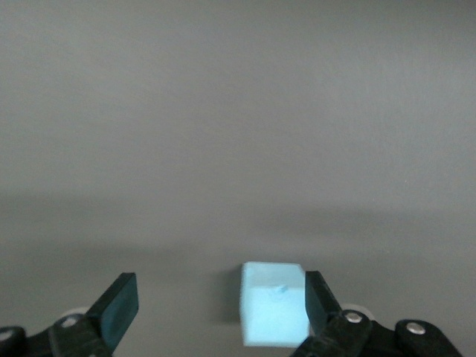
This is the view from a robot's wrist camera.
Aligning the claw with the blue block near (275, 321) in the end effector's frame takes 44 mm right and 84 mm down.
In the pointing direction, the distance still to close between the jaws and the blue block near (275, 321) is 108 mm.
